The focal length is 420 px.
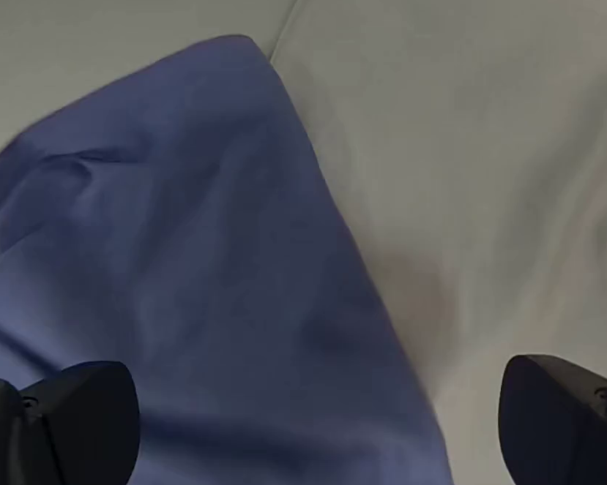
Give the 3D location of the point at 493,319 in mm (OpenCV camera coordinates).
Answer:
(72, 31, 148)

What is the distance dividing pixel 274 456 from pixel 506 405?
7.9cm

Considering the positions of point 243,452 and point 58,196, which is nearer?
point 243,452

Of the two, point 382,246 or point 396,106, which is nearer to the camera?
point 382,246

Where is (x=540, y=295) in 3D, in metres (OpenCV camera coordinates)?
(0.093, 0.024, 0.149)

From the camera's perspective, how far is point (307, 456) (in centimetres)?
13.7

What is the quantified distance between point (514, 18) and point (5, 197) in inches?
11.87

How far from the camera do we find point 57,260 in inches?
6.48

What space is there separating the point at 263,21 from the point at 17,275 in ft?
0.613

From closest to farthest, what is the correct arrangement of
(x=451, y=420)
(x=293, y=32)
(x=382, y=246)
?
(x=451, y=420) → (x=382, y=246) → (x=293, y=32)

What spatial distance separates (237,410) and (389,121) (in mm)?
138

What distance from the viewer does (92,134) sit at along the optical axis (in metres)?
0.183

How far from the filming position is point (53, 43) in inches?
9.20

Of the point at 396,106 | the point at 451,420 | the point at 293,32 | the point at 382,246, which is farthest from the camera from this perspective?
the point at 293,32

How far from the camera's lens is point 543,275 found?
151 millimetres

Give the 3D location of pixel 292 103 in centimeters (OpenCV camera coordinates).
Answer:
(-0.5, -6.3, 18.1)

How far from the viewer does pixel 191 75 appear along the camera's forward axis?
184mm

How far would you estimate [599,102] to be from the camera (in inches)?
6.91

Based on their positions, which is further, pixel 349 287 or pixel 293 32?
pixel 293 32

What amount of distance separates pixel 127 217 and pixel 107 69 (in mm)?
110

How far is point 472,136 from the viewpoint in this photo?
6.92 inches

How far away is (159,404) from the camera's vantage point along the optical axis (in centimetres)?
14.7

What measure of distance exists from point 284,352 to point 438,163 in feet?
0.332
